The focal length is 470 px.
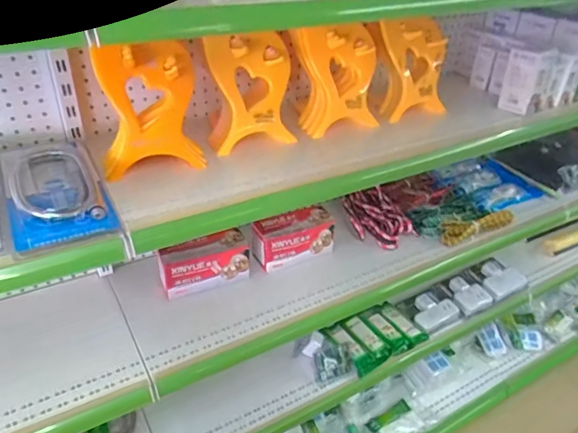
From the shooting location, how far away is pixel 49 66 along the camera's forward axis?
2.717ft

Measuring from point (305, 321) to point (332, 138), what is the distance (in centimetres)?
38.6

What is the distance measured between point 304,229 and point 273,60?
0.417 metres

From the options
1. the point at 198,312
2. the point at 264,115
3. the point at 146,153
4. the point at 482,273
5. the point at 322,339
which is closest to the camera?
the point at 146,153

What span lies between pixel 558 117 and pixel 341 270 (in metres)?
0.723

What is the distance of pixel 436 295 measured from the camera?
63.11 inches

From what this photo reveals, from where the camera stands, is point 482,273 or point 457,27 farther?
point 482,273

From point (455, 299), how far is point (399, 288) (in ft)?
1.591

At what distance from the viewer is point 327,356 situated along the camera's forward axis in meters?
1.310

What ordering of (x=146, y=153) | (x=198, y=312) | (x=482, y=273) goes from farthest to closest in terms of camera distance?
(x=482, y=273) > (x=198, y=312) > (x=146, y=153)

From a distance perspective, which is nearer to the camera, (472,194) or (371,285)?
(371,285)

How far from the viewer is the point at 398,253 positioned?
1.237 m

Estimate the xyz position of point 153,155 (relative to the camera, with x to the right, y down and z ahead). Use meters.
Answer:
(-0.226, -0.103, 0.795)

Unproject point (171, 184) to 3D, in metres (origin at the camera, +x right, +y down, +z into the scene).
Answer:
(-0.208, -0.057, 0.843)

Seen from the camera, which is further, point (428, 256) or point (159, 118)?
point (428, 256)

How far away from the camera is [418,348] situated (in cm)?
141.6

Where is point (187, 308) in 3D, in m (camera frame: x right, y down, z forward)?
(-0.224, 0.204, 1.049)

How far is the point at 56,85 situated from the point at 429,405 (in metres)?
1.650

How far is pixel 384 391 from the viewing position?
1769 mm

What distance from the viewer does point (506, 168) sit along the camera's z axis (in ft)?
5.588

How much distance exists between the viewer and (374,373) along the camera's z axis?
1362mm

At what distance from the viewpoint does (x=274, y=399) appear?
1.298m

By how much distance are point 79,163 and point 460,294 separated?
1314 mm
